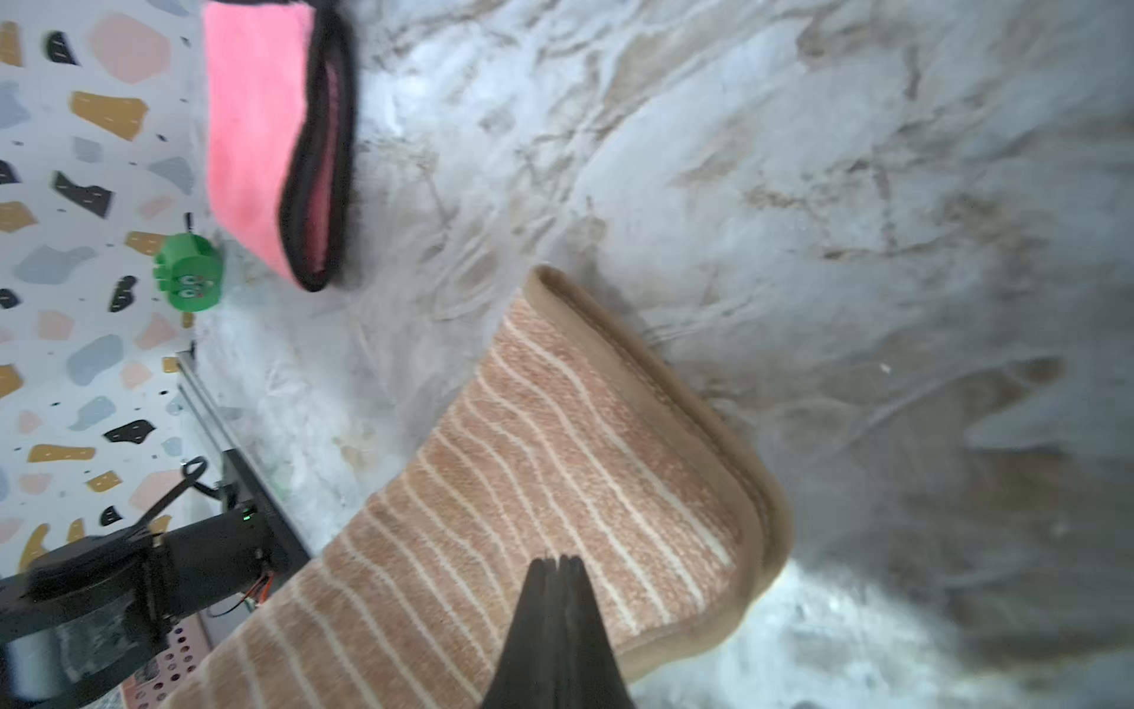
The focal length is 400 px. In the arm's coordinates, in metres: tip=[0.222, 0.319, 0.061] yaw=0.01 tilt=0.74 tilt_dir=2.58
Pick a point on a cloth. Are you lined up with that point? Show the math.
Cloth: at (576, 456)
Spot straight below the gripper: (633, 518)
Error right in the image ~ -0.022 m
Error up in the image ~ 0.014 m
Image right, in the arm's axes = (cos(yaw), sin(yaw)) = (cos(0.01), sin(0.01)) = (1.000, 0.010)
Image up, in the arm's axes = (-sin(yaw), cos(yaw)) = (-0.010, 1.000)
Move = error right * image right + error up * image up = -0.022 * (1.000, 0.010) + 0.014 * (-0.010, 1.000) = (-0.022, 0.014) m
Target = tip + move = (0.222, 0.319) + (-0.022, 0.014) = (0.200, 0.333) m
Length of the move = sqrt((-0.022)**2 + 0.014**2) = 0.026 m
Lined up (within 0.02 m)? 0.026 >= 0.02, so no
